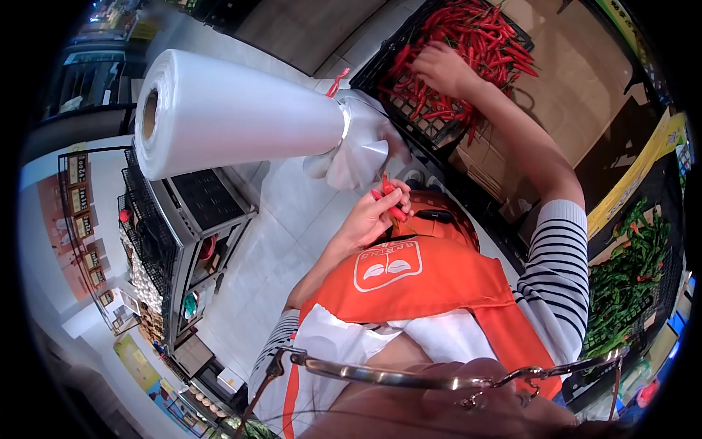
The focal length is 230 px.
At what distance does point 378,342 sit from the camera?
17.9cm

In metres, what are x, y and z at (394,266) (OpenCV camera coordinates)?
(0.042, 0.055, 0.263)

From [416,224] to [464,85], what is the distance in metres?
0.271

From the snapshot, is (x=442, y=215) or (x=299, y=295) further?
(x=442, y=215)

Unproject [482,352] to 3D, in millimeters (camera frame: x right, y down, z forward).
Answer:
(108, 115, 150)

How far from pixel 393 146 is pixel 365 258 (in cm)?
29.0

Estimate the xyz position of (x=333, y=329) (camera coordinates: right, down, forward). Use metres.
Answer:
(-0.028, 0.112, 0.211)

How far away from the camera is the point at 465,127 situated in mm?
416

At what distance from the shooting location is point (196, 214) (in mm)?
1218

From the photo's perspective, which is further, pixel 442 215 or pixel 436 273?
pixel 442 215

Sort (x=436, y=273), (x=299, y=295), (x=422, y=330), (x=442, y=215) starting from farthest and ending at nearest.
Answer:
1. (x=442, y=215)
2. (x=299, y=295)
3. (x=436, y=273)
4. (x=422, y=330)

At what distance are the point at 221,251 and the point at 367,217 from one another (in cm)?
216.7

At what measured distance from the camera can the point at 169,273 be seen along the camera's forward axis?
1.069 m

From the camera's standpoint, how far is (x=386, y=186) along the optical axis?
13.20 inches

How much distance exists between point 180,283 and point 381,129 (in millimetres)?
1682

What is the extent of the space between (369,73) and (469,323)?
0.432m

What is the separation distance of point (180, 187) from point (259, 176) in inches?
25.48

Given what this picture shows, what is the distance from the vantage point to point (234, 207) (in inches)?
61.33

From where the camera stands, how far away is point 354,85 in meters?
0.370

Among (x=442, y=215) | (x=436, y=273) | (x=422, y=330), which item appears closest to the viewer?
(x=422, y=330)

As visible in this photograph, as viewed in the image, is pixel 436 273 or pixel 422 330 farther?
pixel 436 273

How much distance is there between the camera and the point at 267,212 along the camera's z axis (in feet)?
5.465

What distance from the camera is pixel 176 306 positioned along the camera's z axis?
4.586 ft
